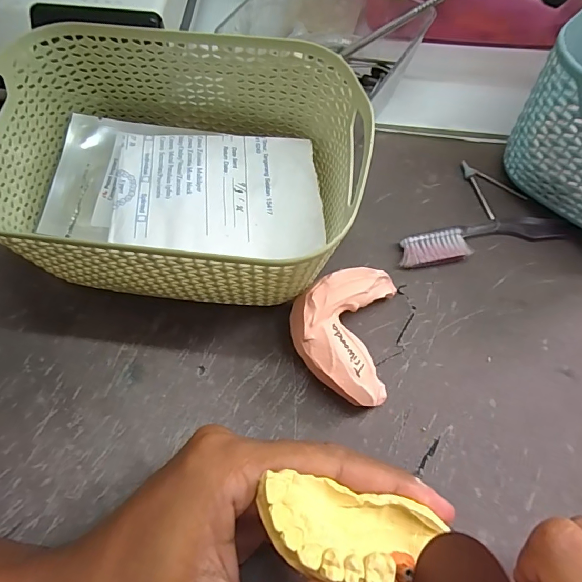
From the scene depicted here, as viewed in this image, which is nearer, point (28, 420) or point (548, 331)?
point (28, 420)

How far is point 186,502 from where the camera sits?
5.56 inches

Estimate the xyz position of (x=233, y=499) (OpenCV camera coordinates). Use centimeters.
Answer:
(-2.0, 6.9, 14.4)

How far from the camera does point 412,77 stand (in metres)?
0.29

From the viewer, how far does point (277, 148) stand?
0.744 ft

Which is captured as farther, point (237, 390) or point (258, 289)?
point (237, 390)

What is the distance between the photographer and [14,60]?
17.9cm

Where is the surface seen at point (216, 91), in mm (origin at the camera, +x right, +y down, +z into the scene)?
(-41, -109, 217)

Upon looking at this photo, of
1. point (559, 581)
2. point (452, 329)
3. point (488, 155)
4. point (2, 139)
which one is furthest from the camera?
point (488, 155)

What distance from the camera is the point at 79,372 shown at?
0.698ft

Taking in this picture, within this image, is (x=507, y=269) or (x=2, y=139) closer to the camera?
(x=2, y=139)

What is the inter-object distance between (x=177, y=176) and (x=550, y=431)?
0.743 feet

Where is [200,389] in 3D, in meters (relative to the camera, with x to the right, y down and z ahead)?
(-0.047, 0.050, 0.216)

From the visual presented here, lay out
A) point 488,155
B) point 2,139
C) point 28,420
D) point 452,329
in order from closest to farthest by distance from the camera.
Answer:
point 2,139, point 28,420, point 452,329, point 488,155

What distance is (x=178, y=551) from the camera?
13.6 cm

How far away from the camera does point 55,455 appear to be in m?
0.20

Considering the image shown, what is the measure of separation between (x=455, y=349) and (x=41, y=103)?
0.26 meters

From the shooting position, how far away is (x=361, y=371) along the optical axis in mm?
202

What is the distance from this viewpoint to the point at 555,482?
217 mm

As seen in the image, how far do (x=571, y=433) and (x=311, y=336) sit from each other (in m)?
0.14

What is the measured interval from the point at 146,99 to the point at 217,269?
12.8 cm

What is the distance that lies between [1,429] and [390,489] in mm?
183

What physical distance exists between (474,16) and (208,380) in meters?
0.30
